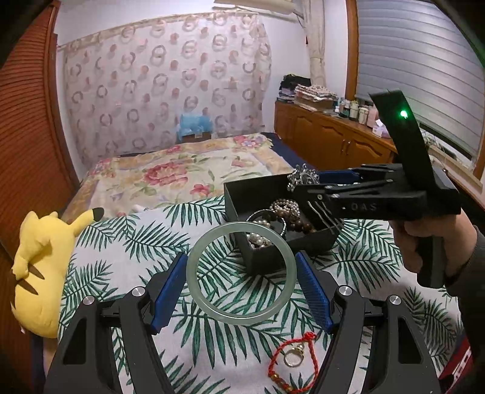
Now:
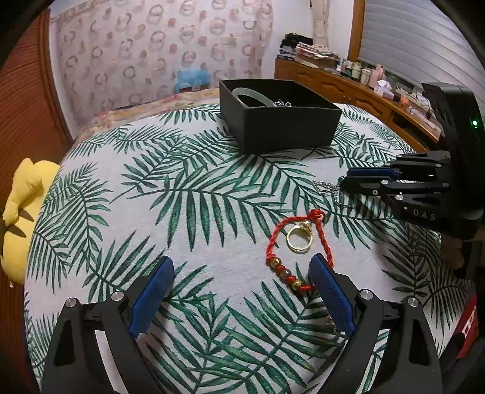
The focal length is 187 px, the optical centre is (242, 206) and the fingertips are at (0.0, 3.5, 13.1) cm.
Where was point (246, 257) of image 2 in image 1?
[254, 373]
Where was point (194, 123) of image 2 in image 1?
[201, 228]
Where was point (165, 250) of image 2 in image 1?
[192, 367]
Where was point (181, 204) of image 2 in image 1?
[200, 331]
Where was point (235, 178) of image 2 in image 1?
[243, 305]
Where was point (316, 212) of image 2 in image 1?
[309, 335]
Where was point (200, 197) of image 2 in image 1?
[215, 325]
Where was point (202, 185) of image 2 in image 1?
[216, 312]
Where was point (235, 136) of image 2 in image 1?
[241, 251]
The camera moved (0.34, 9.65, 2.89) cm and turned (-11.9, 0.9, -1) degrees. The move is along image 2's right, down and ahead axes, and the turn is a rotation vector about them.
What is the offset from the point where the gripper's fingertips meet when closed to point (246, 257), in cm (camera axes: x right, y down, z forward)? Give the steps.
In image 1: (254, 373)
Lens distortion: too large to triangulate
Estimated depth ≈ 12.9 cm
Right of the camera ≈ 0.3 cm
Down from the camera ≈ 3.7 cm
From the fingertips = (right, down, depth) - fingertips = (0.3, 3.7, 12.9) - (0.0, 3.5, 13.1) = (0.3, 0.2, -0.2) cm
Between the fingers? yes
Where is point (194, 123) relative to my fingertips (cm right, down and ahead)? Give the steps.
In image 1: (201, 228)
Lens distortion: too large to triangulate
Estimated depth ≈ 25.1 cm
Right of the camera ≈ -7.0 cm
Down from the camera ≈ -12.2 cm
From the fingertips = (right, down, depth) - fingertips = (-7.0, -12.2, 25.1) - (0.0, 3.5, 13.1) = (-7.0, -15.7, 12.0) cm
Between the fingers? no
